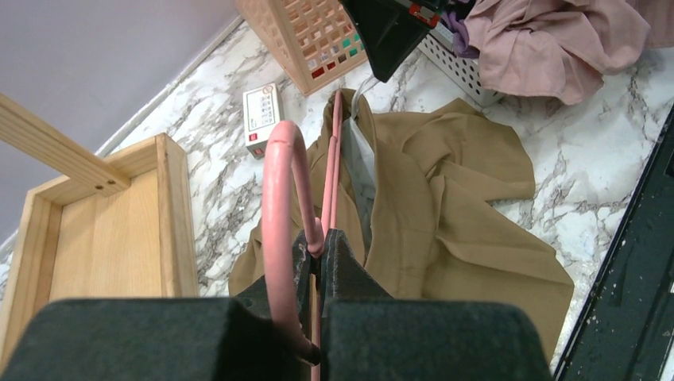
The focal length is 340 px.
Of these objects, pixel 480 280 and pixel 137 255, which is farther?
pixel 137 255

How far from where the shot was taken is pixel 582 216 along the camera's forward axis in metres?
0.371

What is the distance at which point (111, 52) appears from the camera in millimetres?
569

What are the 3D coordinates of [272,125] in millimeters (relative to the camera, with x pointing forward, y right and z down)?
(492, -97, -99)

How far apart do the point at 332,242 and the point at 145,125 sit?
62.0 centimetres

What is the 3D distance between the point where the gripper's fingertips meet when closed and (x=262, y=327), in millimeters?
105

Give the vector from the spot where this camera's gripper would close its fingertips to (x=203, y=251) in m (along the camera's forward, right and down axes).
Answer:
(0.311, -0.176, 0.057)

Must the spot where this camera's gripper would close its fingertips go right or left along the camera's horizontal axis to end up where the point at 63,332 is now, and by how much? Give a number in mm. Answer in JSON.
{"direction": "left", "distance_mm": 18}

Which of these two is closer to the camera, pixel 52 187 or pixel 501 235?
pixel 501 235

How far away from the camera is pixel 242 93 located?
0.595 metres

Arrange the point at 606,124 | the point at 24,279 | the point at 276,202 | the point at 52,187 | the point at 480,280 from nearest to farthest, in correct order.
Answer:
the point at 276,202
the point at 480,280
the point at 606,124
the point at 24,279
the point at 52,187

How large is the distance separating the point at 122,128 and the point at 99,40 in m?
0.149

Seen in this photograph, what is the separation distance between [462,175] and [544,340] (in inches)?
7.32

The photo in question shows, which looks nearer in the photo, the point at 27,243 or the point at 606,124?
the point at 606,124

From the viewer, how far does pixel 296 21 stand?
455mm

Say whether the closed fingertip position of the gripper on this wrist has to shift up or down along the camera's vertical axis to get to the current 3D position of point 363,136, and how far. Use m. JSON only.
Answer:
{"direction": "up", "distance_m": 0.068}

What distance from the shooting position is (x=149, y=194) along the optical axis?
0.520 metres

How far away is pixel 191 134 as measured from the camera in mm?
576

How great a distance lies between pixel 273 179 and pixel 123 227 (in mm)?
542

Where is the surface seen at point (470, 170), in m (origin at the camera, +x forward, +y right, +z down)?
(0.402, 0.153, -0.029)

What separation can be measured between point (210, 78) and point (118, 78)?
15.3 centimetres

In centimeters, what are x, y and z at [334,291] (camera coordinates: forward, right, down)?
(8.2, -0.1, 2.3)

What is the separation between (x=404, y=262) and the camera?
0.938ft

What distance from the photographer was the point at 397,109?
0.499 metres

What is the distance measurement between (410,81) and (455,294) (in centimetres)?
31.9

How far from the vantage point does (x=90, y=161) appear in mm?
477

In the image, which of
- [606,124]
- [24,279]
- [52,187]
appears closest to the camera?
[606,124]
